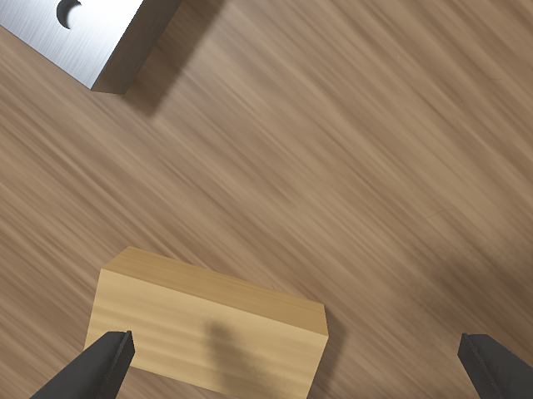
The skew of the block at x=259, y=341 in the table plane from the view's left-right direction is 16 deg.
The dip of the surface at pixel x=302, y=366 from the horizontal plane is 0 deg.
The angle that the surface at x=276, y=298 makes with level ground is 90 deg.
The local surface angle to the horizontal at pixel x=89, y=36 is 0 deg.
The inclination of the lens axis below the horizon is 77 deg.
